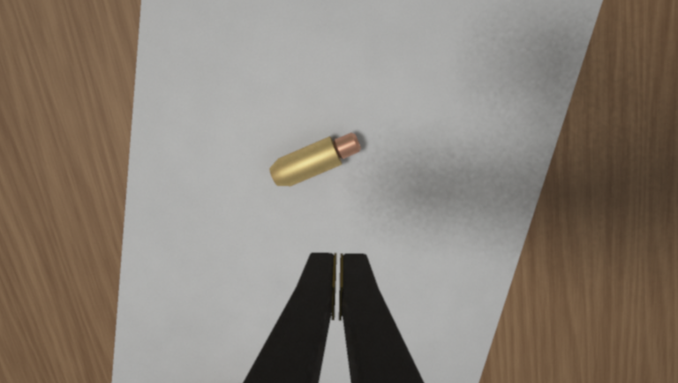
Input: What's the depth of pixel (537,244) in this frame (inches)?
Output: The depth is 11.0 inches.
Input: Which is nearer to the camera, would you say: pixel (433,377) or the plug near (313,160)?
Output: The nearer one is the plug near (313,160).
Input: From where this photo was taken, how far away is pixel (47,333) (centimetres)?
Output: The depth is 29.8 centimetres.
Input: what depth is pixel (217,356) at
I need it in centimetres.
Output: It's 30.1 centimetres away.
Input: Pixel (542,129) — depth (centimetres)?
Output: Depth: 26.1 centimetres.
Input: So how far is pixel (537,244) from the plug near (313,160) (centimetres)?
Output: About 15.5 centimetres apart.
